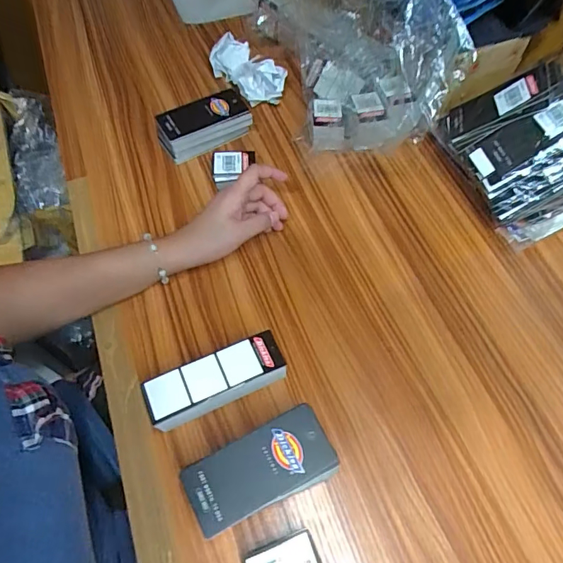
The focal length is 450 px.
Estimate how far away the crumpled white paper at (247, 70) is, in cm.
61.7
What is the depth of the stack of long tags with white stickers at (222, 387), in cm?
40.6
